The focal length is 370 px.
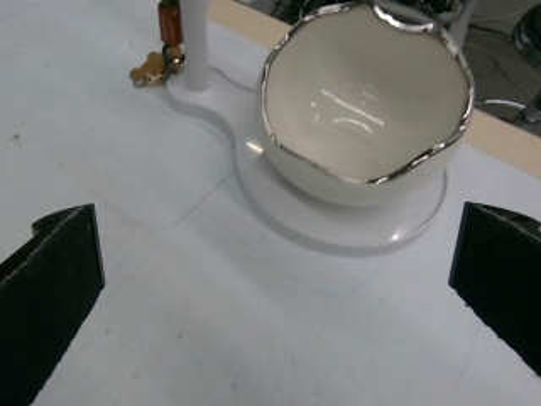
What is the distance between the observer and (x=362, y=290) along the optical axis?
252 millimetres

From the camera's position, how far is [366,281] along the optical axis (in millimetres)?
256

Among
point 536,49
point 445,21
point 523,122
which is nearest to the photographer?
point 536,49

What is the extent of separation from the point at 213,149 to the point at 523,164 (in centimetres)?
27.8

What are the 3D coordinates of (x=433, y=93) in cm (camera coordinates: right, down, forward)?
(10.7, -7.2, 25.3)

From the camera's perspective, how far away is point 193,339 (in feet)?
0.722

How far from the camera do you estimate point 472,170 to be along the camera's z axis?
326 mm

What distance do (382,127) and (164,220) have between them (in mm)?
181

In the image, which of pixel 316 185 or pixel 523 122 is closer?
pixel 316 185

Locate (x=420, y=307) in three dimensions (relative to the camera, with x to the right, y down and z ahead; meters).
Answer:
(0.097, 0.068, 0.250)

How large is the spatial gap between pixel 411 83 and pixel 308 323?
176 mm

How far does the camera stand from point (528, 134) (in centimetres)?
38.6

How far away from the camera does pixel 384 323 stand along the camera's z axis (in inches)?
9.49

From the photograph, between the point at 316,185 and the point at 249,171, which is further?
the point at 249,171

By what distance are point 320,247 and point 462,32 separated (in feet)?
5.397

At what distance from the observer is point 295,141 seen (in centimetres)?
29.4

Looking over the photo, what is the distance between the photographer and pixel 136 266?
9.50 inches
